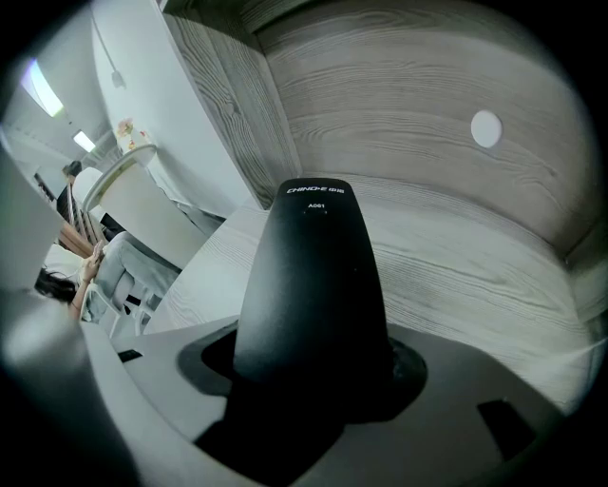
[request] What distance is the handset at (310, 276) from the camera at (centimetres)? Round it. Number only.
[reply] 10
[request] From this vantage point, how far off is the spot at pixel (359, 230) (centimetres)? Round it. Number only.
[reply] 11
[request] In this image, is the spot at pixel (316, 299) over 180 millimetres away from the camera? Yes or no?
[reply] no
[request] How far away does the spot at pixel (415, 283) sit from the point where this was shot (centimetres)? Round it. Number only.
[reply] 11
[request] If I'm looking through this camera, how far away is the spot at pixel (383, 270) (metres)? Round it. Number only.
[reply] 0.13
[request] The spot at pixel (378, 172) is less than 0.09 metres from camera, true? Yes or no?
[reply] no
